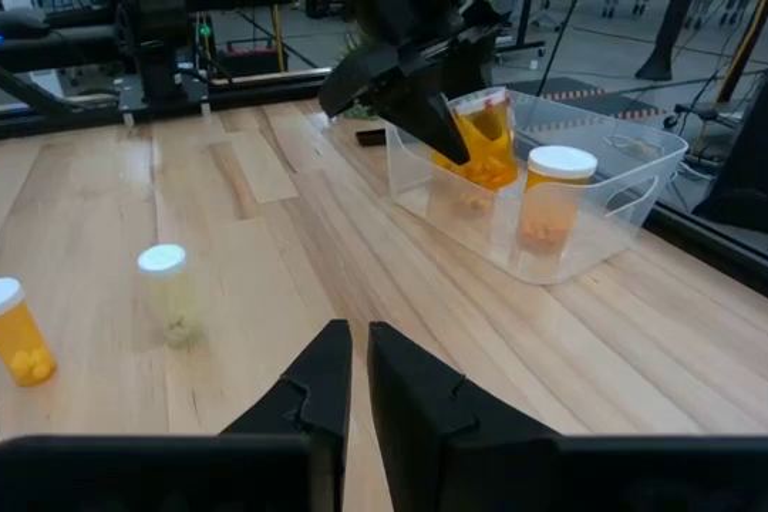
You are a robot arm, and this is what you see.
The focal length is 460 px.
The separation between the fingertips and the bottle at (481, 142) measures 28.2 cm.
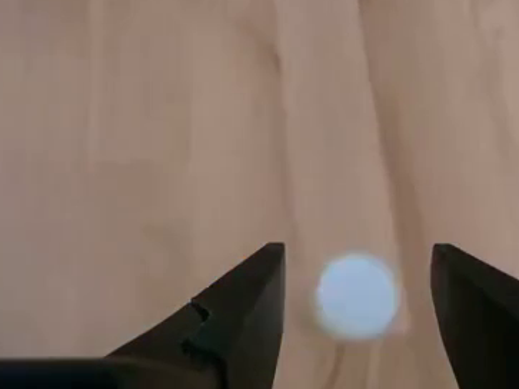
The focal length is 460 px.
The separation between the fingertips and the white cap measures 4.4 cm.
